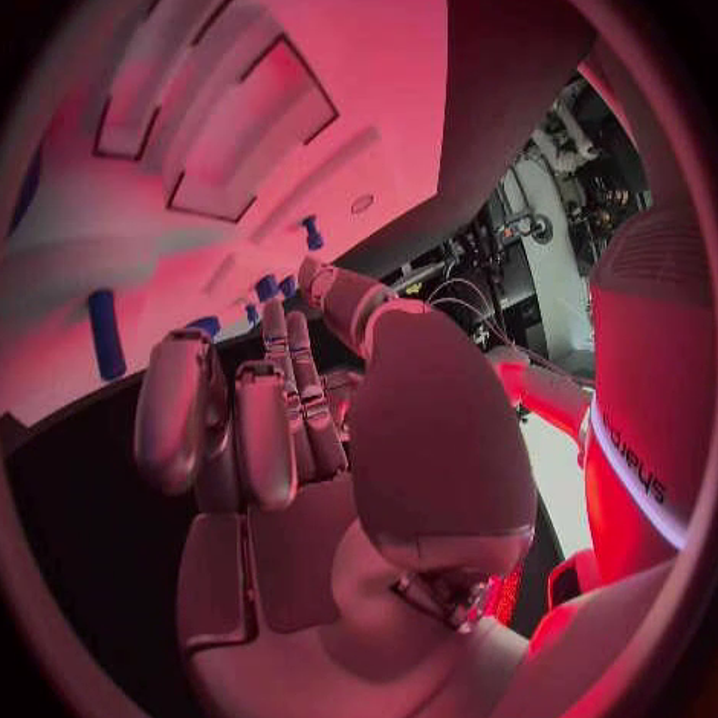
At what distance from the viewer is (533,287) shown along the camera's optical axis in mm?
1154

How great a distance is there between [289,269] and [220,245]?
102 millimetres

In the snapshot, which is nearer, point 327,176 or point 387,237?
point 327,176

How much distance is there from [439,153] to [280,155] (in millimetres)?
151

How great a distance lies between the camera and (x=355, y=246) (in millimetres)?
280

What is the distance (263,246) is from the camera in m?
0.150

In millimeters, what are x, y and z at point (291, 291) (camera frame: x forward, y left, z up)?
(235, 82, 66)

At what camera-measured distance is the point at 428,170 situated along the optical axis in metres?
0.164

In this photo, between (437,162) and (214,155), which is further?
(437,162)

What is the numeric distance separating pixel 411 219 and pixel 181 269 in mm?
291

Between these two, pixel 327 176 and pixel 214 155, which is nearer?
pixel 214 155

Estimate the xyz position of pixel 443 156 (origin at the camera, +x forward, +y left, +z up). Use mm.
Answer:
(150, -82, 153)

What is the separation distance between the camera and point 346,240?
236 millimetres

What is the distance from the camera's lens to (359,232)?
23.5 centimetres

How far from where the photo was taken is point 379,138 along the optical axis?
0.104 meters

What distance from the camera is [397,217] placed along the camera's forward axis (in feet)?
0.814

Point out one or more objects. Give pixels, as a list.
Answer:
- board (344,86)

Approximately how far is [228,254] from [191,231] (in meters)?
0.043
